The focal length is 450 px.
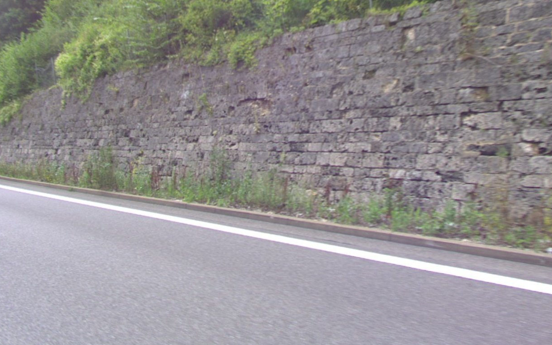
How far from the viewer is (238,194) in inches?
379

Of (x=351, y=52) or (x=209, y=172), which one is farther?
(x=209, y=172)

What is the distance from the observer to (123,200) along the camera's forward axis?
38.5ft

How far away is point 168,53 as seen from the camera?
13.4 meters

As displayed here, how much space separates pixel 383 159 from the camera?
789 cm

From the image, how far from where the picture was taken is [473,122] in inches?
272

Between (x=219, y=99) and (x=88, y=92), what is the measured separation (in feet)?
26.5

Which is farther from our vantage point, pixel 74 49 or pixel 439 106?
pixel 74 49

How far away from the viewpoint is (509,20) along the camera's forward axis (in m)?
6.81

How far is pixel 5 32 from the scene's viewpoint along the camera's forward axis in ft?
127

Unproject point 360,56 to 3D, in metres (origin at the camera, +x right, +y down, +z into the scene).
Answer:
(1.66, -2.19, 8.61)

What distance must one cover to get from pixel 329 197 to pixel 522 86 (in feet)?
11.3

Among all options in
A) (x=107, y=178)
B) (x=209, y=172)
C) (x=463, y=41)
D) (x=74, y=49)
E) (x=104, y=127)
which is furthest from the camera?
(x=74, y=49)

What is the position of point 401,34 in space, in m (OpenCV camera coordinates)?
(2.34, -2.49, 8.13)

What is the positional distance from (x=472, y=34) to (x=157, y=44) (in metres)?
10.8

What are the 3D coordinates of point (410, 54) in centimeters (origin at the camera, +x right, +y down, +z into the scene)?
(242, -207, 789)

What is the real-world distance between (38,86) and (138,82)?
1159cm

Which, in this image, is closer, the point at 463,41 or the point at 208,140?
the point at 463,41

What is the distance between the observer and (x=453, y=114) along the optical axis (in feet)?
23.5

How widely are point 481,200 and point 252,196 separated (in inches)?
183

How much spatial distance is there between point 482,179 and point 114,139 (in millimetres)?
11834

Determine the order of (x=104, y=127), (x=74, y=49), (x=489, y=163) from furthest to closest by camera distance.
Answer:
(x=74, y=49)
(x=104, y=127)
(x=489, y=163)

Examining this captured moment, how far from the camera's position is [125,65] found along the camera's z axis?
15.8 m
